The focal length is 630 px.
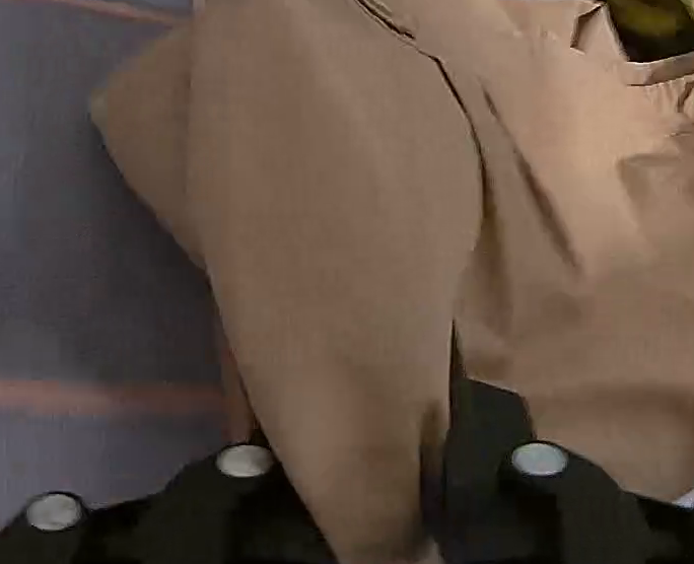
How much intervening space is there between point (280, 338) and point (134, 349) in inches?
3.29

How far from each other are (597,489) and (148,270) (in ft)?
0.47

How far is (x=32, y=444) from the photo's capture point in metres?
0.14

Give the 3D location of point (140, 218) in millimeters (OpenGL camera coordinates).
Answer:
(-64, 18, -185)

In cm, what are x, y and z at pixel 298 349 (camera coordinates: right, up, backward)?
(-0.8, -1.1, -10.2)

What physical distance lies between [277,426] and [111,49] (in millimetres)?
162

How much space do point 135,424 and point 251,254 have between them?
79 millimetres

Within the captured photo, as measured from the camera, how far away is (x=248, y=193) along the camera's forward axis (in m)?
0.12

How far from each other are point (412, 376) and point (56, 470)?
10.3 cm

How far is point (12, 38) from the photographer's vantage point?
17.7 cm

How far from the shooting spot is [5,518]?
5.24 inches

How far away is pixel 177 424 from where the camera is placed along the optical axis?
6.62 inches

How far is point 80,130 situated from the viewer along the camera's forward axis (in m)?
0.18

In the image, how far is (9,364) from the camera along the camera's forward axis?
0.15 metres

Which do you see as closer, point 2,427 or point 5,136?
point 2,427

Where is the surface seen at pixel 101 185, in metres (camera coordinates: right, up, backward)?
(-0.076, 0.028, -0.181)

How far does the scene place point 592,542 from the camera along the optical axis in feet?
0.22

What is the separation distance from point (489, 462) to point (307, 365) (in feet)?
0.11

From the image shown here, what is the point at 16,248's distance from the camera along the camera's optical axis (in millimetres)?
160
